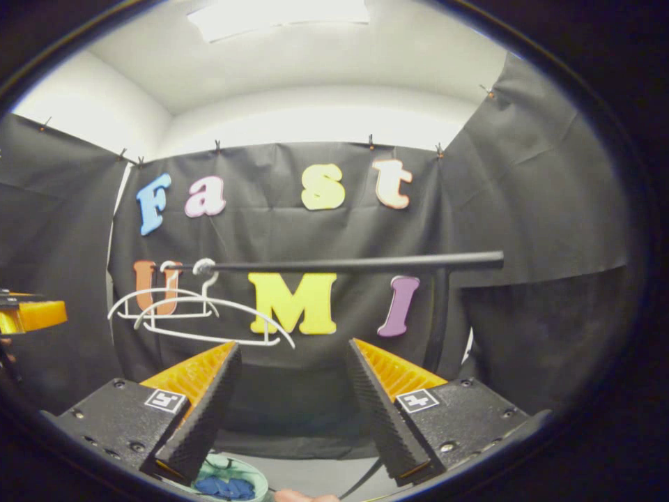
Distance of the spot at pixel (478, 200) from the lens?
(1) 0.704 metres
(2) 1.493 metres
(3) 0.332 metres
(1) 0.704 metres

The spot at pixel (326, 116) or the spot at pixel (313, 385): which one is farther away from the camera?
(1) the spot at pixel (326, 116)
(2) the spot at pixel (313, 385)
(1) the spot at pixel (326, 116)

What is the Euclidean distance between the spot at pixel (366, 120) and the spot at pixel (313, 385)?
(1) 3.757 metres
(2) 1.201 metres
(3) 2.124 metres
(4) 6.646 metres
(3) 2.124 metres

